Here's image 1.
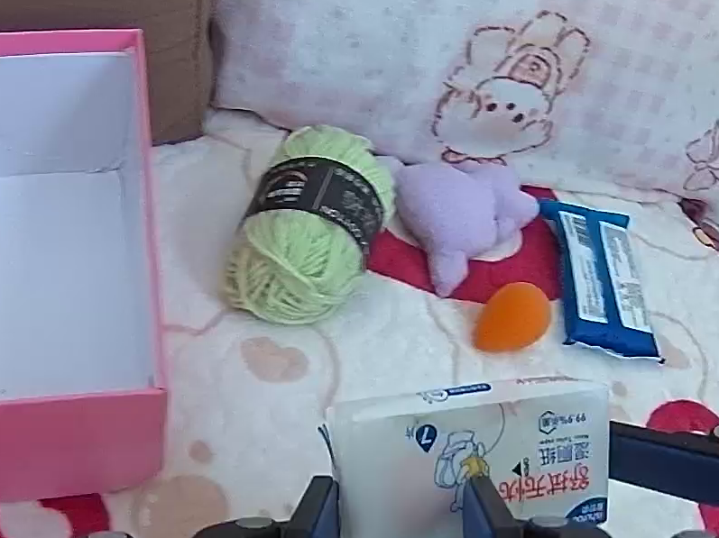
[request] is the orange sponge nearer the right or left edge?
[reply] right
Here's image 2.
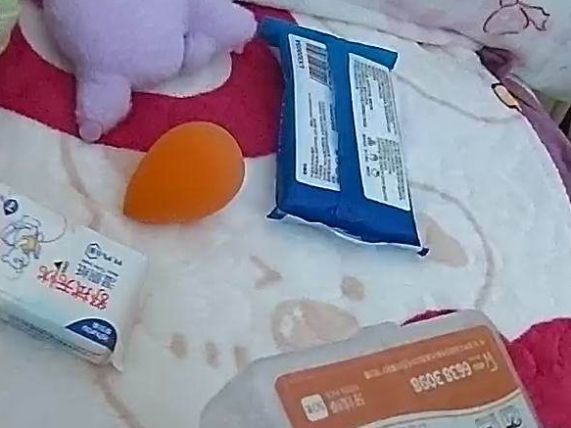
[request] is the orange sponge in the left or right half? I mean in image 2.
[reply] left
